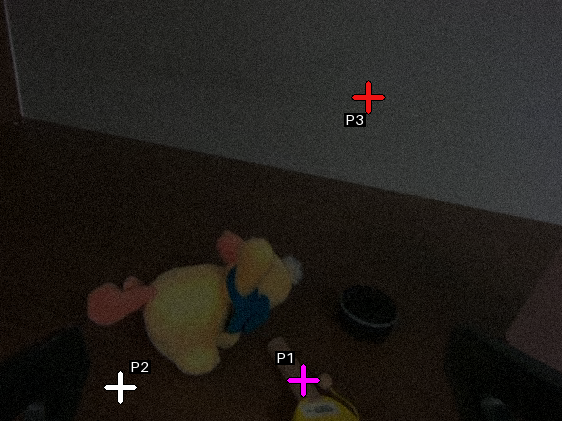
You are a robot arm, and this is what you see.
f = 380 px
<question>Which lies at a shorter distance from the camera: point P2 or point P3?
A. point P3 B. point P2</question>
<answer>B. point P2</answer>
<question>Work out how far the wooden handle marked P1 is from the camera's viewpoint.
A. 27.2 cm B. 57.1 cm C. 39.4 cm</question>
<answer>A. 27.2 cm</answer>
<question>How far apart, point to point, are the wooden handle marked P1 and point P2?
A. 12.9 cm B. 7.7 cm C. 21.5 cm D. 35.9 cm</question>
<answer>A. 12.9 cm</answer>
